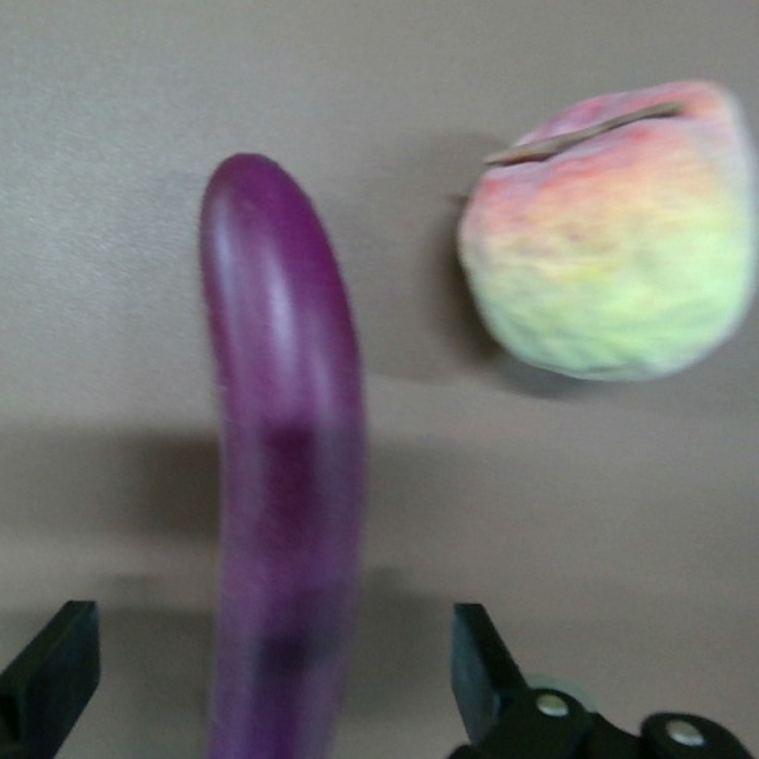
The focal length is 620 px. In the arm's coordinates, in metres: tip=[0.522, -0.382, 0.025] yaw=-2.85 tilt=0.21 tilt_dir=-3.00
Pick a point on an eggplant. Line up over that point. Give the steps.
Eggplant: at (286, 522)
Going straight down, the gripper lands at: (276, 618)
Offset right in the image ≈ 0.003 m
Offset up in the image ≈ 0.027 m
Image right, in the arm's axes = (cos(yaw), sin(yaw)) = (cos(-2.85), sin(-2.85)) = (-0.958, -0.287)
Image up, in the arm's axes = (-sin(yaw), cos(yaw)) = (0.287, -0.958)
Move = offset right * image right + offset up * image up = 0.003 * (-0.958, -0.287) + 0.027 * (0.287, -0.958) = (0.005, -0.027) m
New position = tip + move = (0.522, -0.382) + (0.005, -0.027) = (0.527, -0.409) m
Length of the move = sqrt(0.005^2 + (-0.027)^2) = 0.027 m
Lined up to begin with (within 0.02 m)? 0.027 >= 0.02, so no
